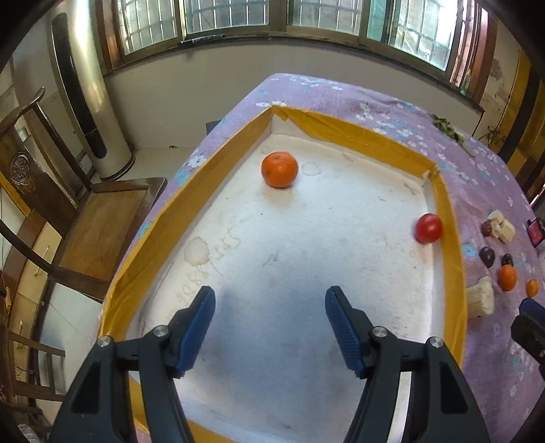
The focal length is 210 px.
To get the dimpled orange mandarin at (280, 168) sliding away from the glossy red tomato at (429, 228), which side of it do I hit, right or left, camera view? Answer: Right.
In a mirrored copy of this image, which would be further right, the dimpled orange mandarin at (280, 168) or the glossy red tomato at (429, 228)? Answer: The dimpled orange mandarin.
